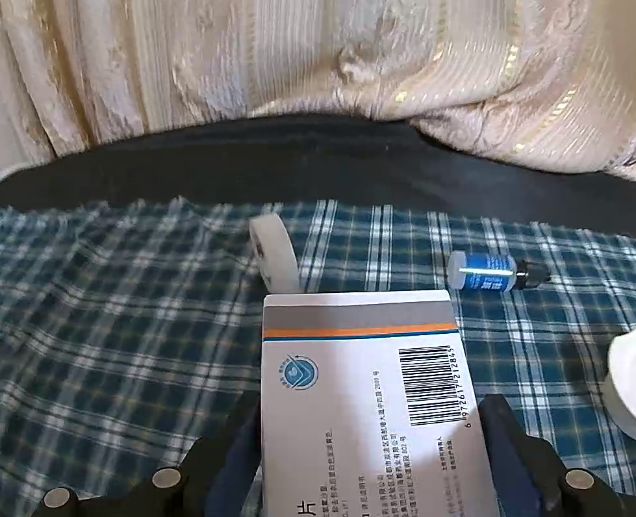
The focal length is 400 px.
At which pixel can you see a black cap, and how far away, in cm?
(529,274), 19.6 cm

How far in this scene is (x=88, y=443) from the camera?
0.489 feet

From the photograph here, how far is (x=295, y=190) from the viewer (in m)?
0.290

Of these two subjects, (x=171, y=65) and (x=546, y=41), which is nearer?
(x=546, y=41)

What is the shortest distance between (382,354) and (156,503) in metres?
0.078

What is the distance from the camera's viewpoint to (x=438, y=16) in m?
0.293

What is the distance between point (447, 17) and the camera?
294 mm

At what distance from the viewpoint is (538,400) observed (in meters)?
0.152

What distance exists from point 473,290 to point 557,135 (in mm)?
201

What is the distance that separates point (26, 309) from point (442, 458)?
0.258 meters

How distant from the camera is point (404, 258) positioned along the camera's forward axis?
0.230m

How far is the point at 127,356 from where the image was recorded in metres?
0.186

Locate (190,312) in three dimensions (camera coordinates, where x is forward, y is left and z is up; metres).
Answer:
(0.207, 0.069, -0.028)

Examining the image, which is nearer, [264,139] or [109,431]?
[109,431]

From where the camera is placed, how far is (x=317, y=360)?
4.67 inches

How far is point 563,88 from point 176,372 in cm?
38.3

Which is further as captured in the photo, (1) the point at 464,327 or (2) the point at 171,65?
(2) the point at 171,65

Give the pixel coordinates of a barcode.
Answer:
(433, 386)

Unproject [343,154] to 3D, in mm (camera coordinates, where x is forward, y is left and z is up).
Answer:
(329, -20, 88)
